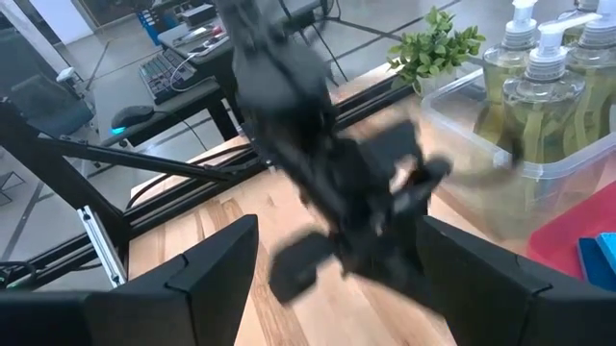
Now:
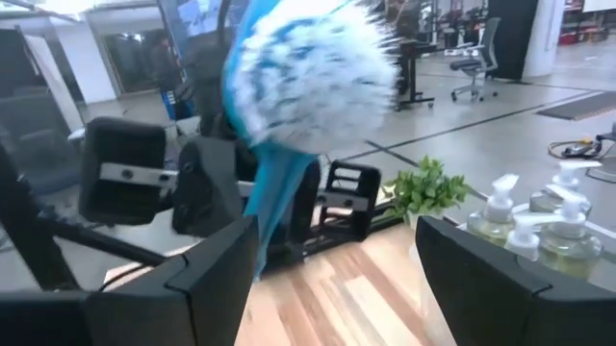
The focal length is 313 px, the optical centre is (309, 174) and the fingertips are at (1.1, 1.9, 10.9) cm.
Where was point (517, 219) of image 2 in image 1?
[542, 32]
